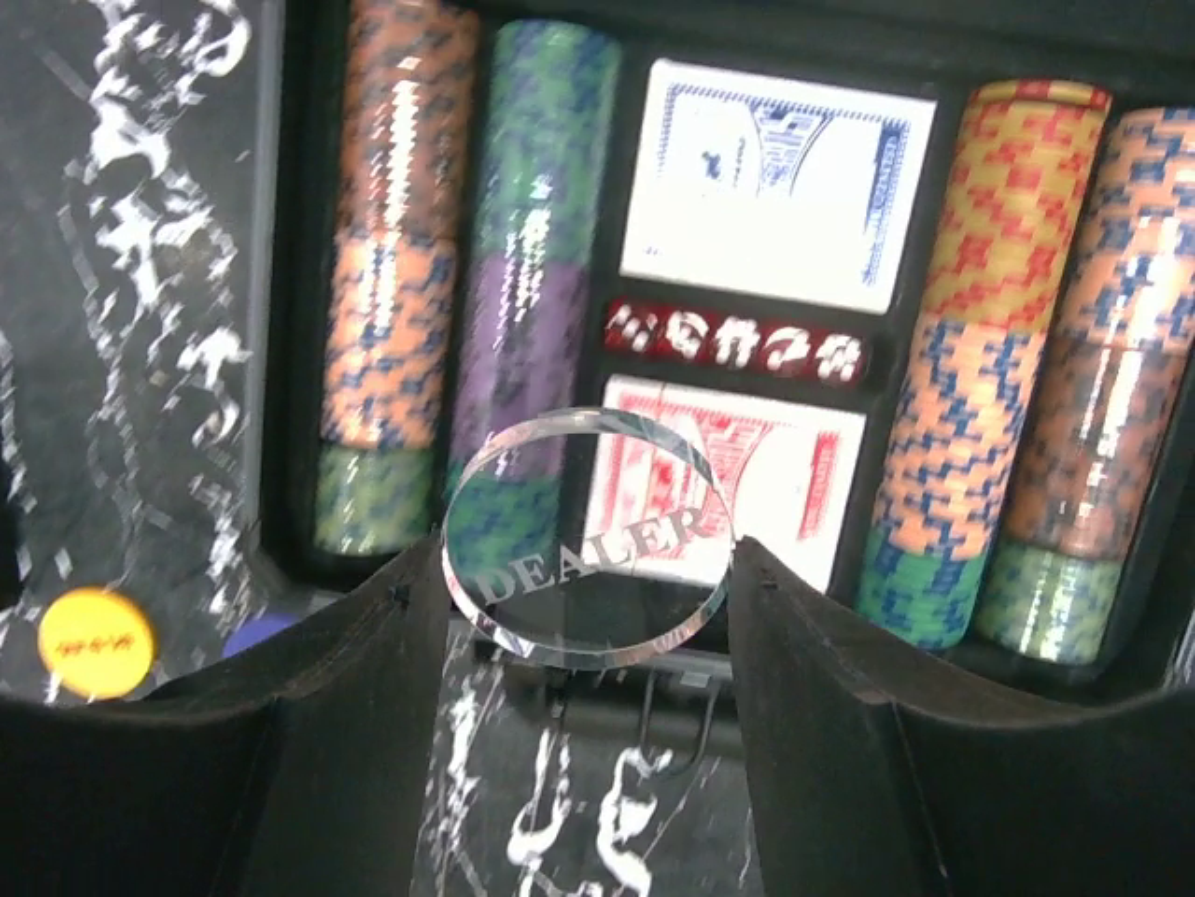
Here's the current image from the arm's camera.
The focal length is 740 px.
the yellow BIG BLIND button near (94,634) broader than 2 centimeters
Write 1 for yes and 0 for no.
1
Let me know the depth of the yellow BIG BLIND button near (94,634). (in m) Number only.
0.307
